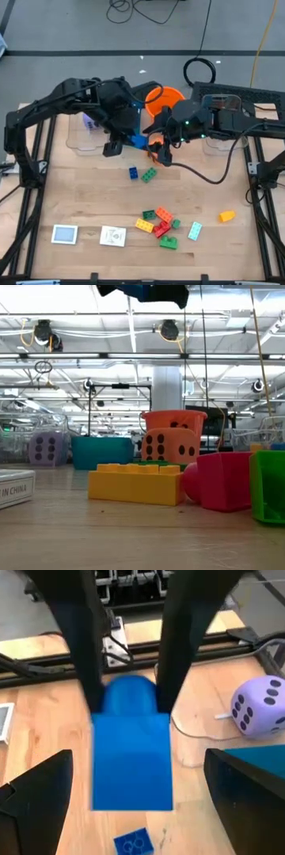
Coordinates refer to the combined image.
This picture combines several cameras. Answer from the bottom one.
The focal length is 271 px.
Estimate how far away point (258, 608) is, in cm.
220.0
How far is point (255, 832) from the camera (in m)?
0.073
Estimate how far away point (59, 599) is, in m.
0.101
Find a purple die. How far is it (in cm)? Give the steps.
Pixel: (266, 705)
Endpoints: (257, 676), (272, 731)
Size in the image = sqrt((272 - 257)**2 + (731 - 676)**2) = 57 px
True size ~ 9.3 cm
Depth = focal length * true size / size in the image = 271 * 9.3 / 57 = 44.2 cm
